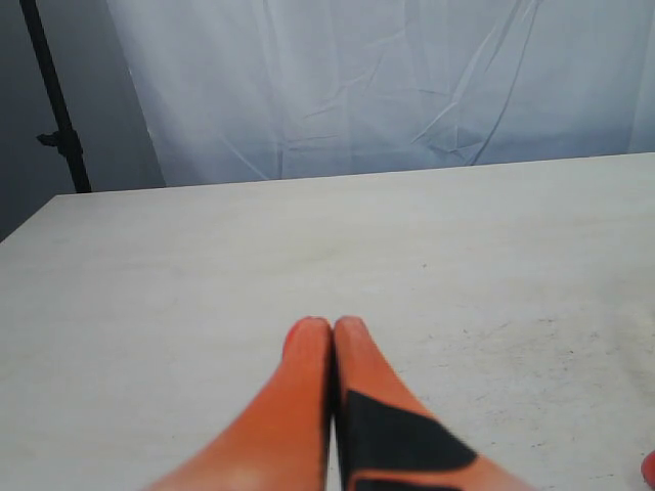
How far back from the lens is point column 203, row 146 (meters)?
roughly 0.710 m
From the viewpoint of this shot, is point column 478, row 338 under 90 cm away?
yes
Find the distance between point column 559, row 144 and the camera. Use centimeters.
roughly 69.2 cm
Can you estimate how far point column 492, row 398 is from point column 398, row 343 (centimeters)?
roughly 7.7 cm
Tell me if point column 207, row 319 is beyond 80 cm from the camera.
no
